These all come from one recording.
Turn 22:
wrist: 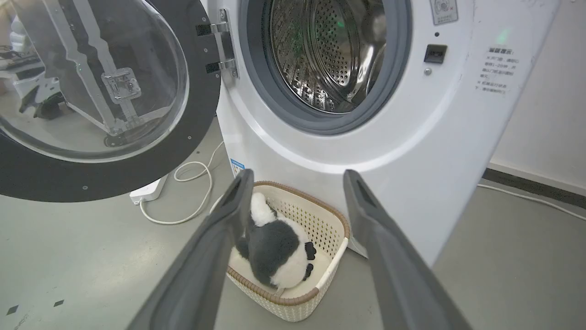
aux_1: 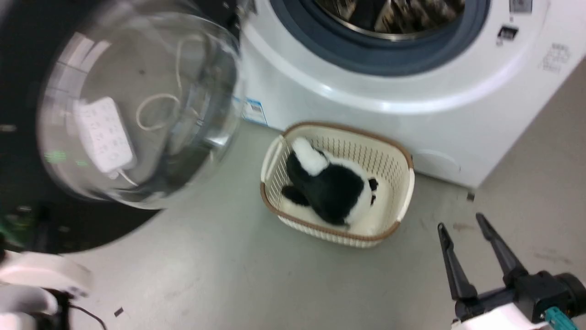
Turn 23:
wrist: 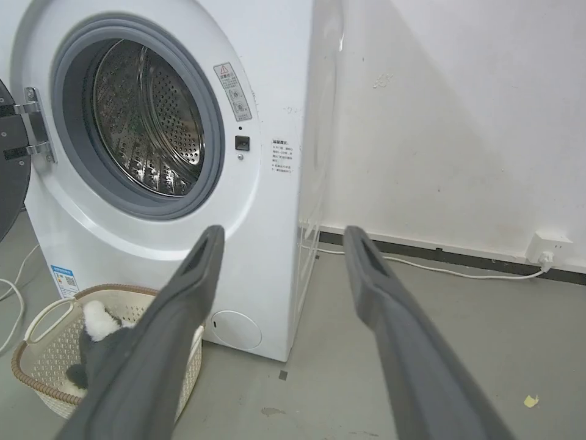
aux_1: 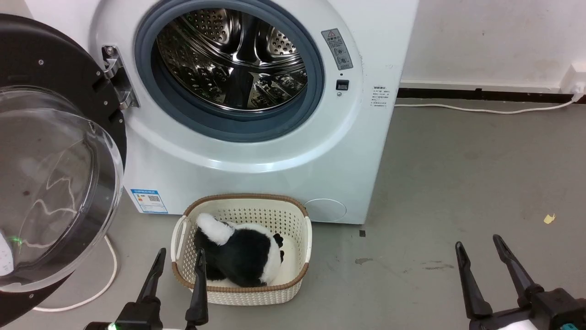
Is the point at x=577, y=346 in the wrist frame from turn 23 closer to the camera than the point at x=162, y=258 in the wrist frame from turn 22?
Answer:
No
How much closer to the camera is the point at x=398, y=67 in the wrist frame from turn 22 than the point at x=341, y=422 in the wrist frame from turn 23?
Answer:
25.7 cm
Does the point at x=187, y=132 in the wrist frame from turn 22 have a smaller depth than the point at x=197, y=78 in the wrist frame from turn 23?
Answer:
No
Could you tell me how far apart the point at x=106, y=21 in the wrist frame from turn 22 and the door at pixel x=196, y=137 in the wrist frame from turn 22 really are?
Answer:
Roughly 26.1 cm
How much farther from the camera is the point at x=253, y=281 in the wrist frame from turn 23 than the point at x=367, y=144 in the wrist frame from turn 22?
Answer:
14.7 cm
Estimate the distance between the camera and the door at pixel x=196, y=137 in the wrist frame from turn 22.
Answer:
Roughly 54.0 cm
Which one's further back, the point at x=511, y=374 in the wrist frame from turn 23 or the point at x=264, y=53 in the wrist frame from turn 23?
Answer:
The point at x=511, y=374 in the wrist frame from turn 23
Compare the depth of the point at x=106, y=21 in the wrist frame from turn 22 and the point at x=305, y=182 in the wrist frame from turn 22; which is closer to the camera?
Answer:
The point at x=106, y=21 in the wrist frame from turn 22
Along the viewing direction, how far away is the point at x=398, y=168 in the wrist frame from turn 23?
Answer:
Roughly 92.7 cm
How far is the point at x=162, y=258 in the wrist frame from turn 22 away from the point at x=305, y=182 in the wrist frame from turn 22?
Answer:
Roughly 45.6 cm
